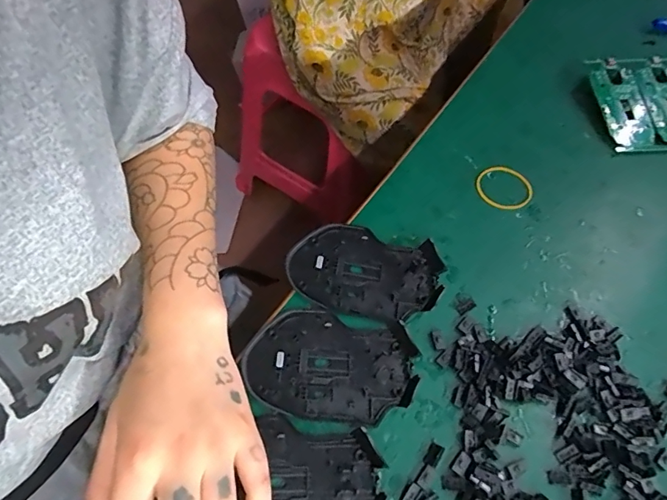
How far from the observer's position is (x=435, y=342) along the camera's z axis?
0.323 m

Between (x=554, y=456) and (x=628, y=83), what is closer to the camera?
(x=554, y=456)

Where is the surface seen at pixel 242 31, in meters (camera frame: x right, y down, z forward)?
(-0.256, -0.614, 1.261)

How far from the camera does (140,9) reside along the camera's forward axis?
0.244 meters

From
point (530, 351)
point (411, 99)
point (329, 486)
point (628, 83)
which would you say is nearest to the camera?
point (329, 486)

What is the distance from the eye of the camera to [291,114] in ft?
4.572

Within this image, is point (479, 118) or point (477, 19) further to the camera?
point (477, 19)

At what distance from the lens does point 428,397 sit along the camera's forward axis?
306 mm

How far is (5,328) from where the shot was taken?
0.626 ft

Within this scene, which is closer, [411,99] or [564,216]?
[564,216]

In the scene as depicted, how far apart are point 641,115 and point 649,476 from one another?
0.323 meters

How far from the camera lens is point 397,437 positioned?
293 millimetres

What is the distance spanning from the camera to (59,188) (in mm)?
197

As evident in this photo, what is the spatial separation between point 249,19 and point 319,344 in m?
1.175

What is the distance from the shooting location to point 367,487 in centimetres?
27.6

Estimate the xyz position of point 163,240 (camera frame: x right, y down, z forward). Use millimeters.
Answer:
(-121, -7, 319)

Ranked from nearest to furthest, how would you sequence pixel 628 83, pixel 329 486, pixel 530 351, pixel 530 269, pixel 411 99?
1. pixel 329 486
2. pixel 530 351
3. pixel 530 269
4. pixel 628 83
5. pixel 411 99

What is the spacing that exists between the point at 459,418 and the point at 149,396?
0.643 ft

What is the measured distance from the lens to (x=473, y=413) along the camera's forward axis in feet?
0.983

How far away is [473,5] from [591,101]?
572 millimetres

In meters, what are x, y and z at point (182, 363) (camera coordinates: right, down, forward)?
(-0.091, 0.068, 0.270)

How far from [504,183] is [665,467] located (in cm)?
23.4
